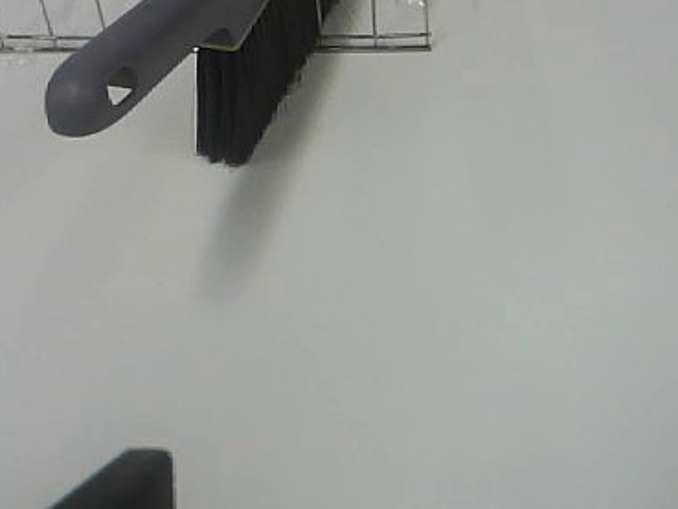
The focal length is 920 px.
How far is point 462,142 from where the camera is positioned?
0.555 m

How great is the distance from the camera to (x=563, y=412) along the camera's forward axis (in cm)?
41.1

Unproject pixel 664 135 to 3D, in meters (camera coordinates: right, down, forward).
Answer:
(0.197, -0.073, 0.544)

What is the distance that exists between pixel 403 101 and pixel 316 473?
273mm

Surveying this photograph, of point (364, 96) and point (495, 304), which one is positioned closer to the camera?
point (495, 304)

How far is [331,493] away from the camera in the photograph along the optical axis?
39.5 centimetres

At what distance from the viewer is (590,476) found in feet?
1.273

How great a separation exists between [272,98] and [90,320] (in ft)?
0.615

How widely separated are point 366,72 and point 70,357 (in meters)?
0.273

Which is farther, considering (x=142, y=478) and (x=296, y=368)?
(x=296, y=368)

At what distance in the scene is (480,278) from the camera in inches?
18.66

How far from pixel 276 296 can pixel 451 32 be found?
0.267 m

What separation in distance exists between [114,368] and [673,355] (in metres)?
0.268

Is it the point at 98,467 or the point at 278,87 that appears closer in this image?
the point at 98,467

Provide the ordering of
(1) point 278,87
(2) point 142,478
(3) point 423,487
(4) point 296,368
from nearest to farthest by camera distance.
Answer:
1. (2) point 142,478
2. (3) point 423,487
3. (4) point 296,368
4. (1) point 278,87

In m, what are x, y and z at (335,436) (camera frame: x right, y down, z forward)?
(-0.002, 0.082, 0.415)

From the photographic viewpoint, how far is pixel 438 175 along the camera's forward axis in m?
0.535

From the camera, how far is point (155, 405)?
1.430ft

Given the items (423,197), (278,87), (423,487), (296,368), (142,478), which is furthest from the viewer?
(278,87)

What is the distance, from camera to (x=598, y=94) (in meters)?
0.579

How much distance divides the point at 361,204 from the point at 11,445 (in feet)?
0.707

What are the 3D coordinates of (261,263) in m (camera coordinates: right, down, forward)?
(-0.041, 0.005, 0.495)

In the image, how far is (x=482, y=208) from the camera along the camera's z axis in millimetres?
512
